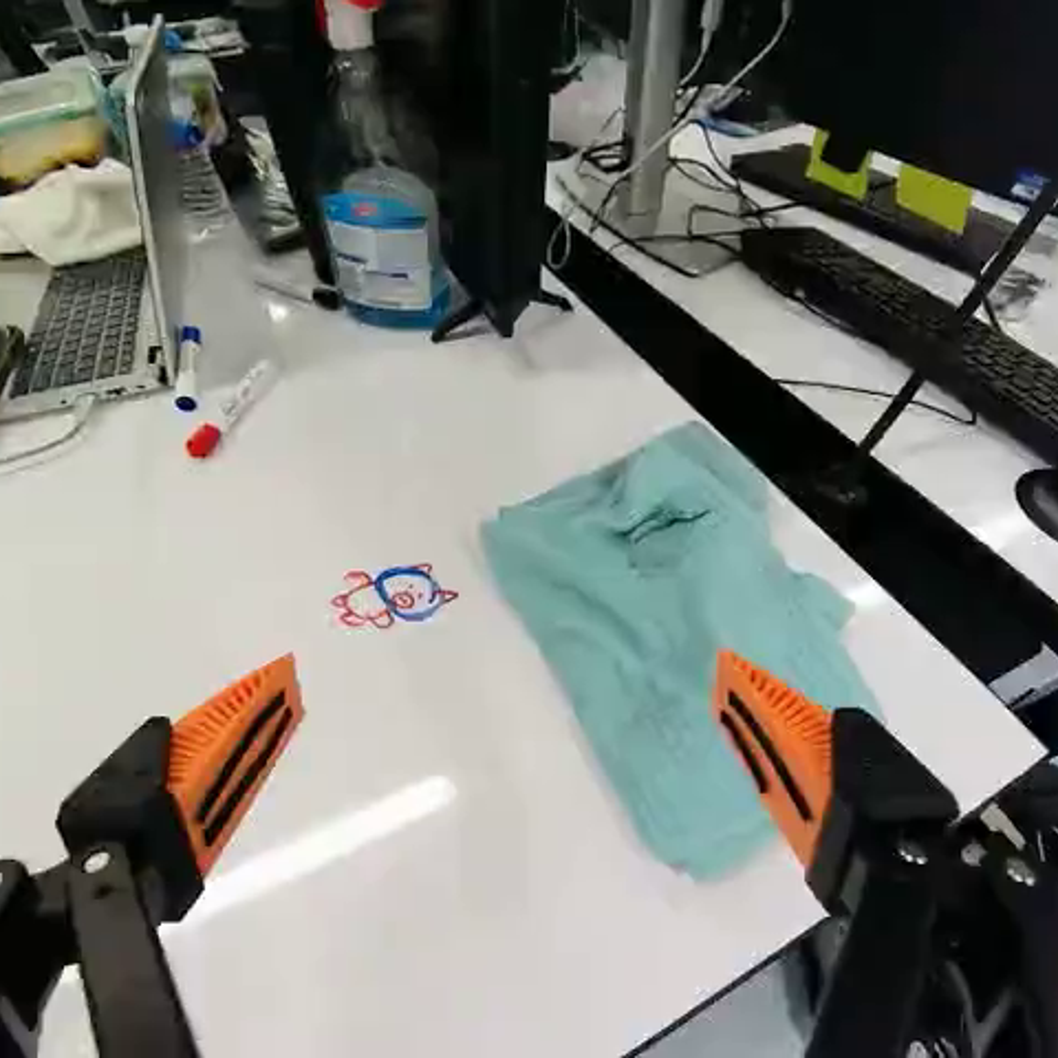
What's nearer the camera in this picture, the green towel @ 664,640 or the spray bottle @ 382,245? the green towel
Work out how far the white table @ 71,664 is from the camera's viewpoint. about 12.7 inches
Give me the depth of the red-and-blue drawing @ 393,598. about 13.8 inches
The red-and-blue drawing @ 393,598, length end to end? about 3.2 inches
